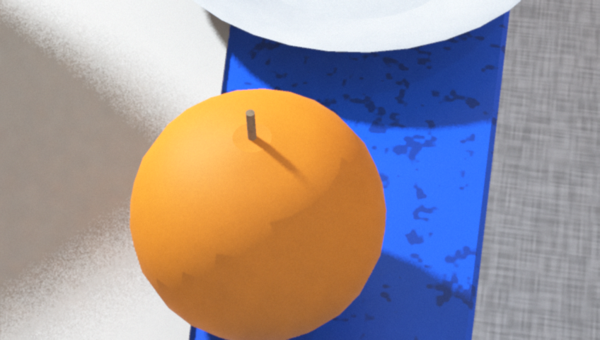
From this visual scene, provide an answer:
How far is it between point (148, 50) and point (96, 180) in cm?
6.5

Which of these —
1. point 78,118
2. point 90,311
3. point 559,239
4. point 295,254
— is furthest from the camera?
point 559,239

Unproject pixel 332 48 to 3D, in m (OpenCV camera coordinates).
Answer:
(0.011, -0.043, 0.435)

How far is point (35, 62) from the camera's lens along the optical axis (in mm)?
465

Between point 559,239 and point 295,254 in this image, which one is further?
point 559,239

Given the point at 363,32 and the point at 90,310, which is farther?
the point at 363,32

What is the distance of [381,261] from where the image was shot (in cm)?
40.4

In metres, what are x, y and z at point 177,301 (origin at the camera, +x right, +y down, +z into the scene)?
(-0.035, 0.038, 0.351)

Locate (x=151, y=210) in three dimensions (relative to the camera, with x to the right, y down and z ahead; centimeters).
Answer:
(-4.2, 1.1, 34.6)

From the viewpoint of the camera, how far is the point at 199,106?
0.36m

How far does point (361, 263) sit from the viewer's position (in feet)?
1.15

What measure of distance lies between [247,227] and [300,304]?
0.03 m

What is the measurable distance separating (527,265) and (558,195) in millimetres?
116

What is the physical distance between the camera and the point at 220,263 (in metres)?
0.34

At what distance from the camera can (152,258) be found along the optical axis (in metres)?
0.35

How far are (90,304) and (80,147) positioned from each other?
0.07 m

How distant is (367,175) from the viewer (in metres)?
0.35

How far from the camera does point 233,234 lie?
1.094ft

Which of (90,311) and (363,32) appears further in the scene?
(363,32)

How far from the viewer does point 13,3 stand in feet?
1.60

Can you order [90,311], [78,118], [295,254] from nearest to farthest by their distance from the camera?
[295,254]
[90,311]
[78,118]

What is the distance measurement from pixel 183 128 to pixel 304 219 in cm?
4.7

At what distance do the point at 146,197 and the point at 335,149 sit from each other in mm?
55
